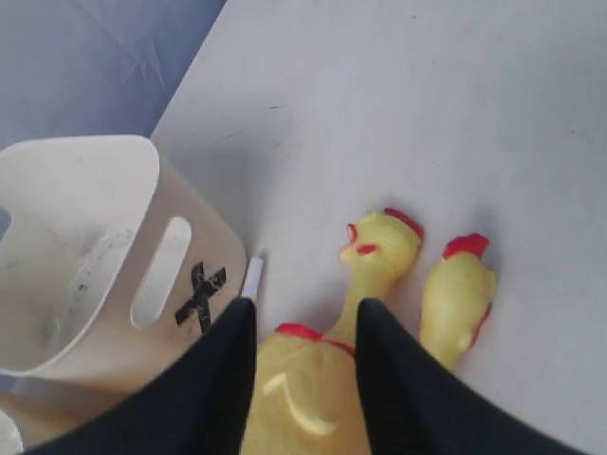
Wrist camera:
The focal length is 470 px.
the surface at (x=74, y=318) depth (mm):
503
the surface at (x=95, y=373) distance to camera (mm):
315
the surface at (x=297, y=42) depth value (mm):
597
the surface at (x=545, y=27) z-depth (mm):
439
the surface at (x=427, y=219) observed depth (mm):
386
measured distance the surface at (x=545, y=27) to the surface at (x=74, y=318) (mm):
553
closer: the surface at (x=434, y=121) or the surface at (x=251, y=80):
surface at (x=434, y=121)
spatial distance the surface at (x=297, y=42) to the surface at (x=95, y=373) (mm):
447
